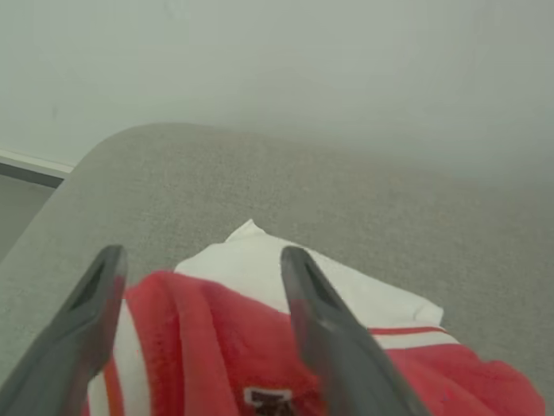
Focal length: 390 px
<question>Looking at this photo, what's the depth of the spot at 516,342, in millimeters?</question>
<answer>~231mm</answer>
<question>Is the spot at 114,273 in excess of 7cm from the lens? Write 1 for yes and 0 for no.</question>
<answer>1</answer>
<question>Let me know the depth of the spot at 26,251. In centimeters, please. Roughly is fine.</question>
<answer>~22cm</answer>
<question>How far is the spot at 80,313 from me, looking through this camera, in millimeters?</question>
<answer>~74mm</answer>
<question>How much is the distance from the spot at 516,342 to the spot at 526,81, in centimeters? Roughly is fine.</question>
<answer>~30cm</answer>
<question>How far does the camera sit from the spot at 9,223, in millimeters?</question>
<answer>~608mm</answer>
